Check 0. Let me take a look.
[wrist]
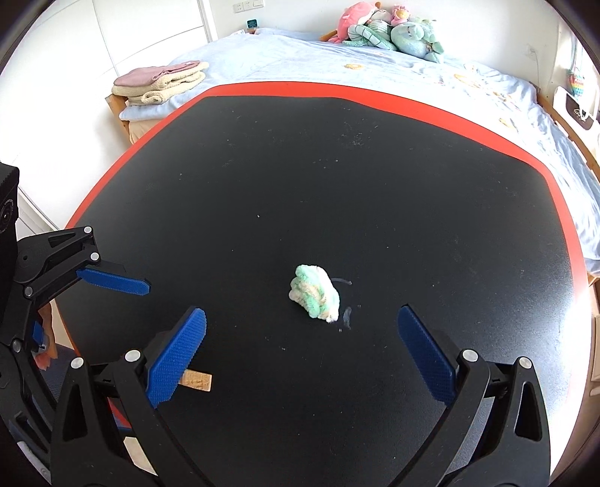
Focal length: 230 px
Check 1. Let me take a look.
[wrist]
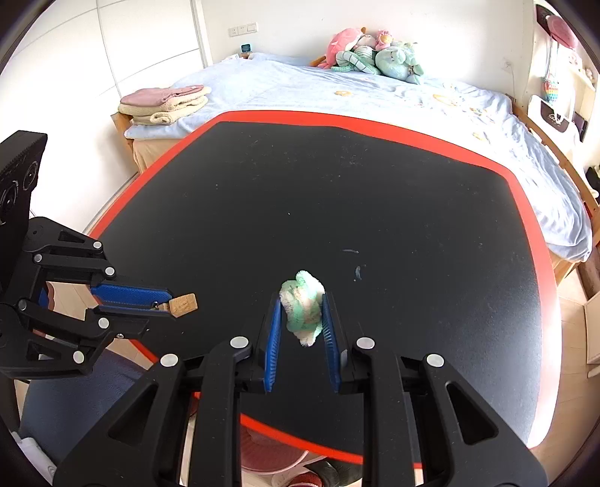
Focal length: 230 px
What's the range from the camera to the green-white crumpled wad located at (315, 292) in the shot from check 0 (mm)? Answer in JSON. {"value_mm": 129}
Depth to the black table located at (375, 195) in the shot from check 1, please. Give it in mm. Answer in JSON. {"value_mm": 277}
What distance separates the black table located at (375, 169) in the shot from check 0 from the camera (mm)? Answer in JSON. {"value_mm": 204}
